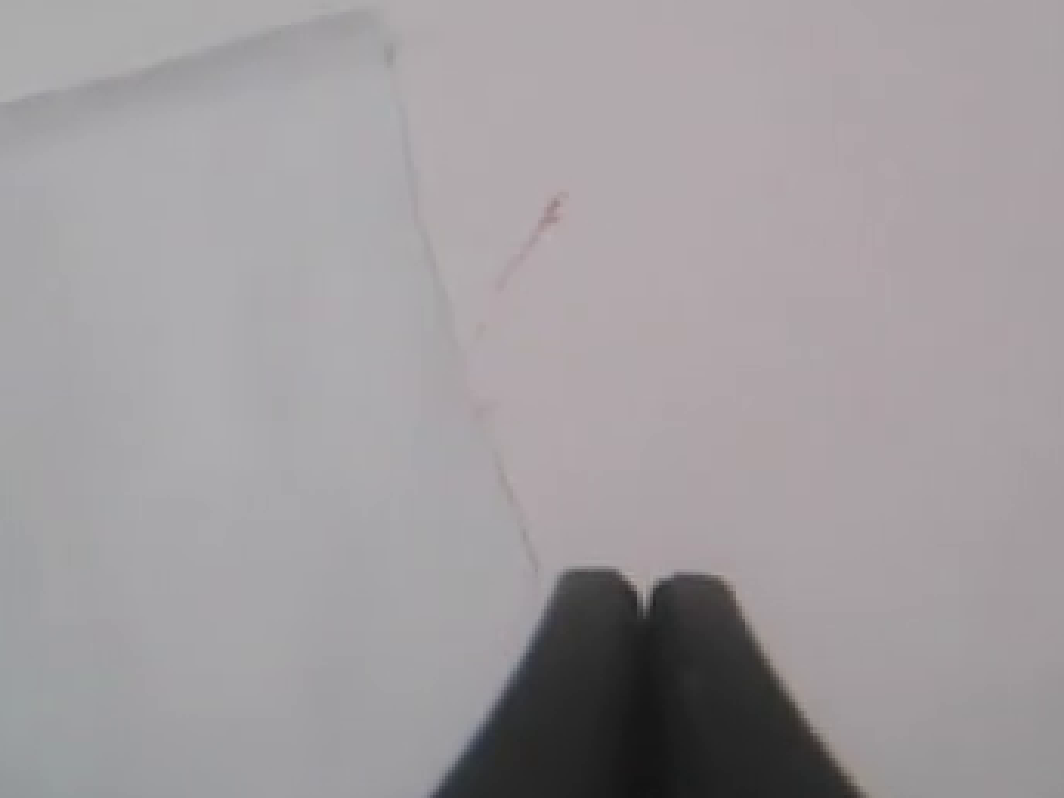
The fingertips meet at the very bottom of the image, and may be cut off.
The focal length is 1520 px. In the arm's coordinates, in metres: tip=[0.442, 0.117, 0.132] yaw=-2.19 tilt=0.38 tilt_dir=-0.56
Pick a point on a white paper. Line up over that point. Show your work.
White paper: pixel (159, 502)
Spot straight below the gripper: (632, 557)
Gap right in the image ≈ -0.077 m
Gap up in the image ≈ 0.008 m
Image right, in the arm's axes = (cos(yaw), sin(yaw)) = (cos(-2.19), sin(-2.19)) = (-0.580, -0.814)
Image up, in the arm's axes = (-sin(yaw), cos(yaw)) = (0.814, -0.580)
Move = gap right × image right + gap up × image up = -0.077 × (-0.580, -0.814) + 0.008 × (0.814, -0.580) = (0.051, 0.058) m
Target = tip + move = (0.442, 0.117) + (0.051, 0.058) = (0.493, 0.175) m
Length of the move = √(0.051² + 0.058²) = 0.077 m
Lined up already (within 0.02 m)? 0.077 ≥ 0.02, so no
